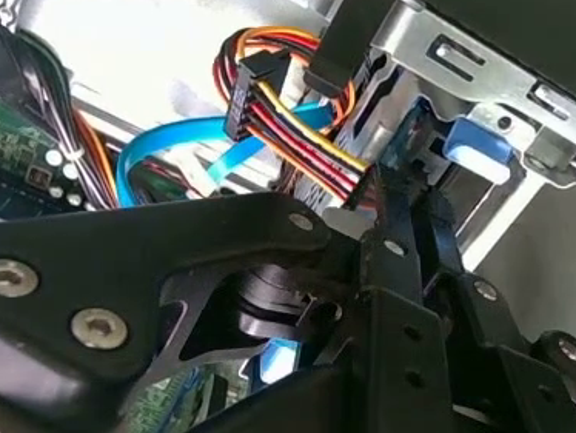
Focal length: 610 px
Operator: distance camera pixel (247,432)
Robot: 7 cm.
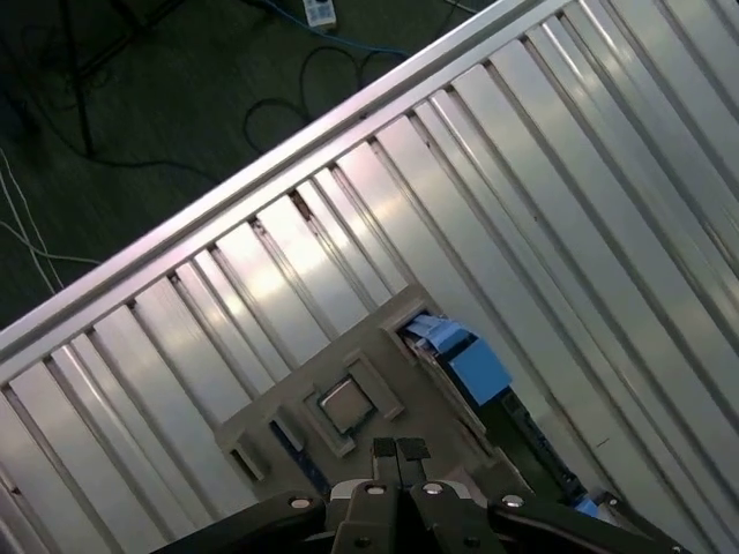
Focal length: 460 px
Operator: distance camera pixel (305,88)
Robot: 123 cm.
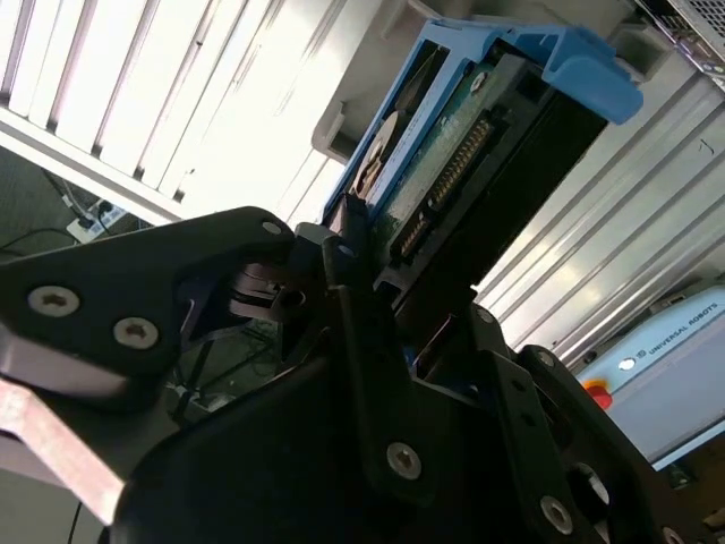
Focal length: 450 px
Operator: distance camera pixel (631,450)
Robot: 10 cm.
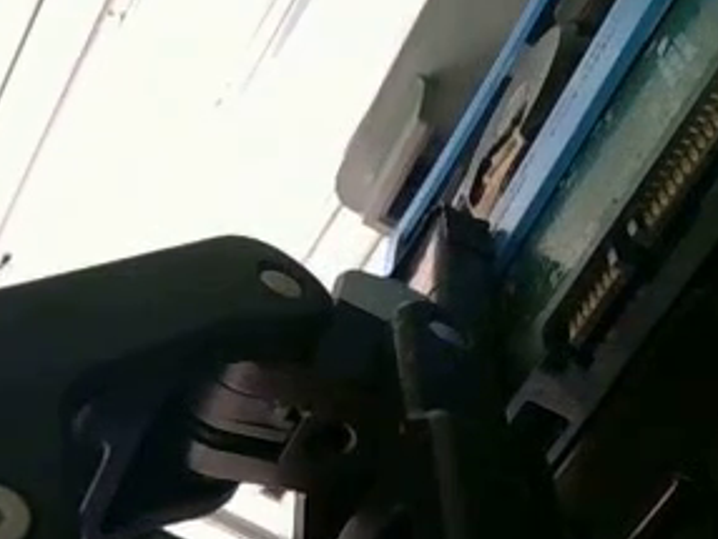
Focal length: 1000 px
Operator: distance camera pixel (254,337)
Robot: 10 cm.
